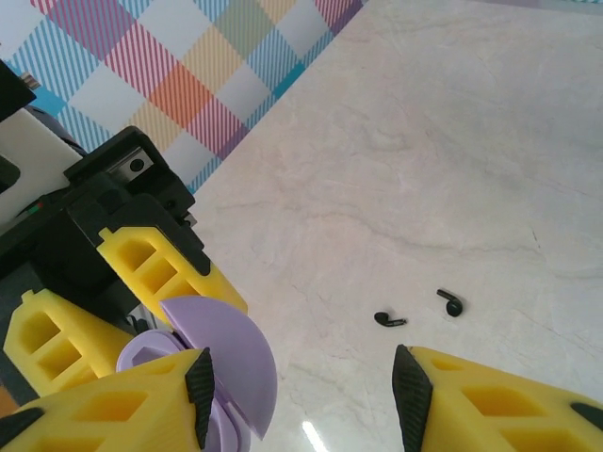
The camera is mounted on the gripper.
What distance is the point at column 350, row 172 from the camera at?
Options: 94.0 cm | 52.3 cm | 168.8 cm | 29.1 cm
52.3 cm

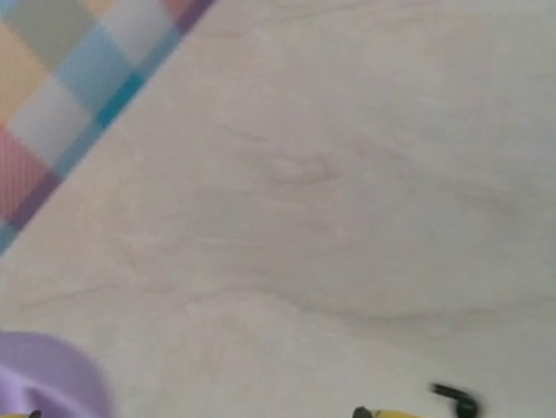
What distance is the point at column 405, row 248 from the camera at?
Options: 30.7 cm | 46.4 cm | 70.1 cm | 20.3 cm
46.4 cm

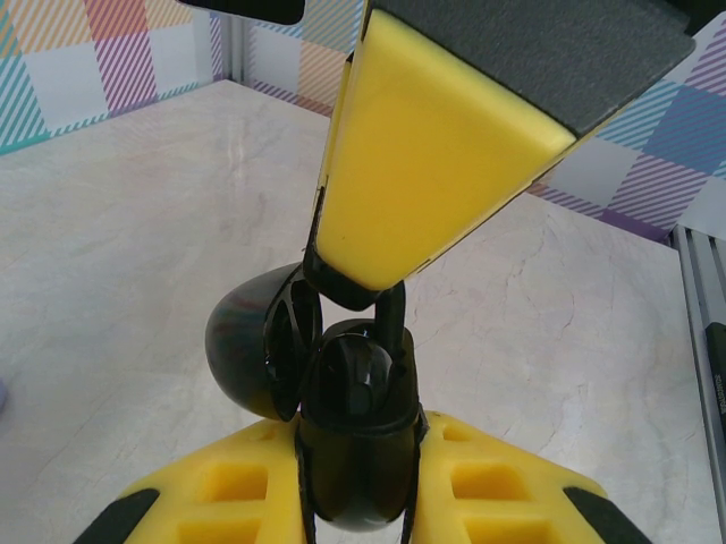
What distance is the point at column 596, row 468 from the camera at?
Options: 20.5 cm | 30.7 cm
30.7 cm

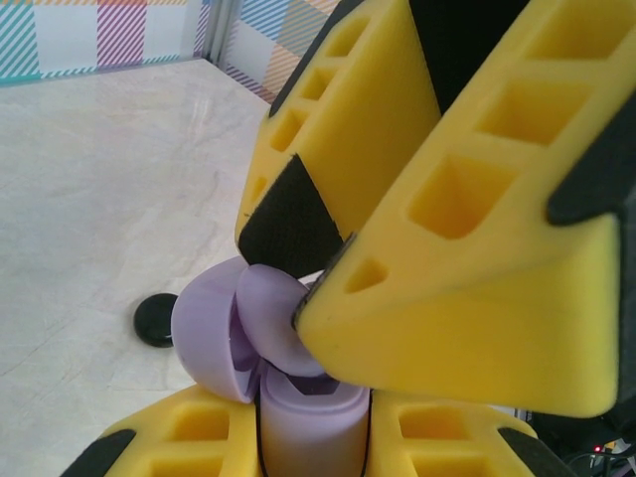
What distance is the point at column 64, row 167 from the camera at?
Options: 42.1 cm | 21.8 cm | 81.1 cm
42.1 cm

